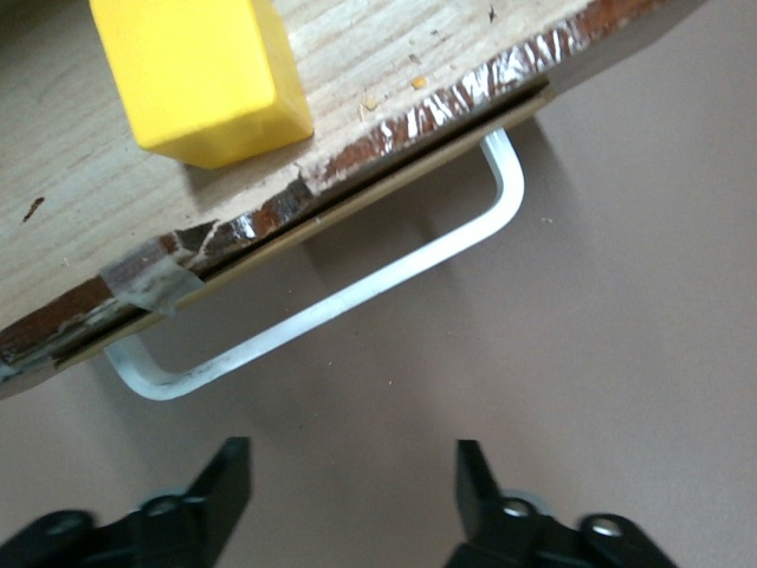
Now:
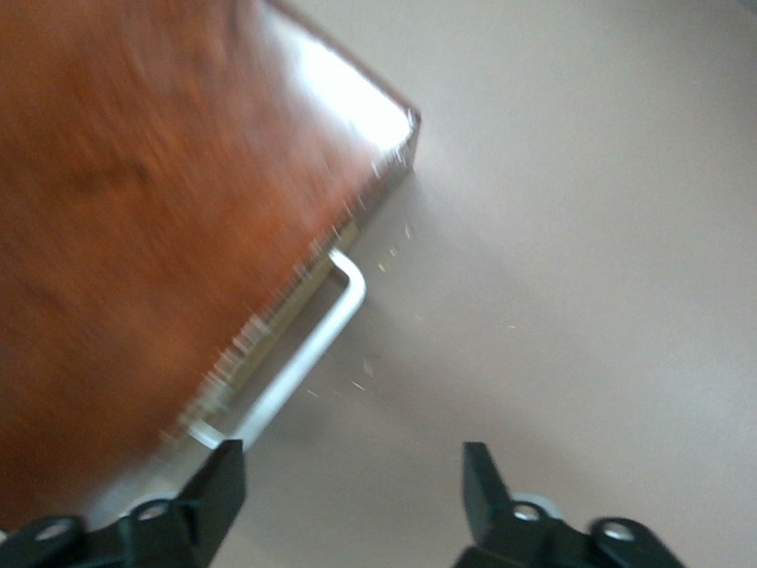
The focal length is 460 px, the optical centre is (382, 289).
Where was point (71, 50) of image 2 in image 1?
out of view
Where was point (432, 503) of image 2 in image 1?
[325, 435]
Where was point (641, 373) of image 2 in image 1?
[707, 370]
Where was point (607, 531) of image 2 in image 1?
on the gripper
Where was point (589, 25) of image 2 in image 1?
out of view
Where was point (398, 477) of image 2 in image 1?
[293, 376]
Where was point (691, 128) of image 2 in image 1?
out of view
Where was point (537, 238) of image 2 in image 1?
[639, 102]
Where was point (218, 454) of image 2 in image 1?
on the gripper
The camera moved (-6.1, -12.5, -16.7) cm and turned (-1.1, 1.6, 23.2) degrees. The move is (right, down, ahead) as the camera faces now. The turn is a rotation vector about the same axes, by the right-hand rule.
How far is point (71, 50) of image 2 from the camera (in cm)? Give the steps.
In image 1: out of view, so can't triangulate
Estimated depth ≈ 24.0 cm
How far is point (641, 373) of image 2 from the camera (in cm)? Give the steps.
In image 1: (707, 370)
Lens distortion: small
Without the rotation = (707, 370) rotated by (1.1, -1.6, -23.2) degrees = (692, 230)
Parallax in y = 230 - 373 = -143 px
Pixels from centre = 230 - 289 = -59 px
Depth = (focal length × move down - pixels from centre × move ahead) / parallax = (460 × (-12.5) - (-59) × (-16.7)) / (-143) = (-5750 - 985.3) / (-143) = -6735.3 / (-143) = 47.1 cm
